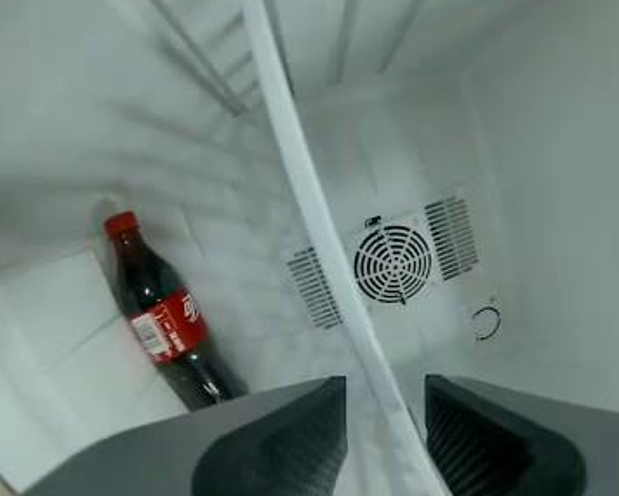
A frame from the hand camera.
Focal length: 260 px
**Compare the depth of the point at <230, 341> and the cola bottle seen at <164, 315>. Which is farther?
A) the cola bottle seen at <164, 315> B) the point at <230, 341>**
B

**What depth would a depth sensor at the camera report for the point at <230, 145>?
A) 15.3 inches B) 5.7 inches C) 3.5 inches D) 9.3 inches**
D

**Give the depth of the point at <494, 227> relative to the camera.
A) 18.4 inches B) 4.6 inches C) 2.3 inches D) 9.2 inches**
D

**What's the length of the vector from the cola bottle seen at <164, 315> to the point at <445, 362>?
A) 7.4 inches B) 11.6 inches**
B

